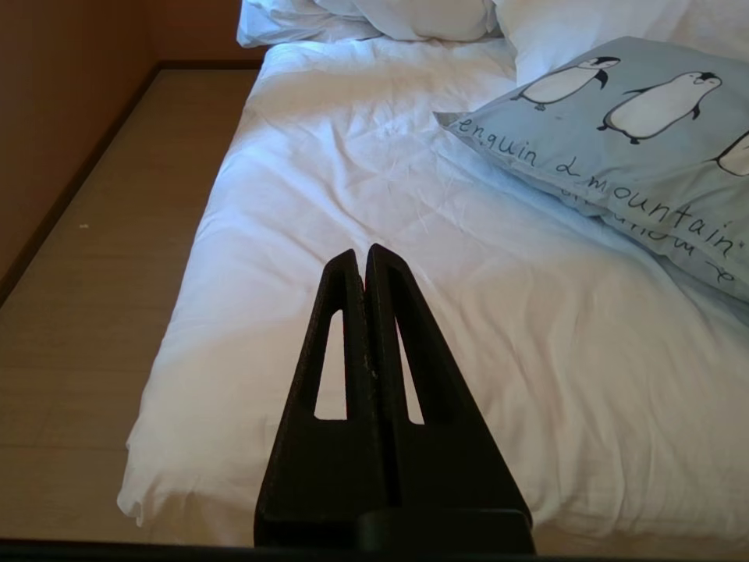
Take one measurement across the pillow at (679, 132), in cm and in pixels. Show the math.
Real size ≈ 23.9 cm
Edge pixels: (623, 233), (722, 57)
Size in pixels = √((722 − 623)² + (233 − 57)²) = 202 px
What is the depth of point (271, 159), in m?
0.741
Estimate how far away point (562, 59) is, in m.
0.820
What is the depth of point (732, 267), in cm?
46.1
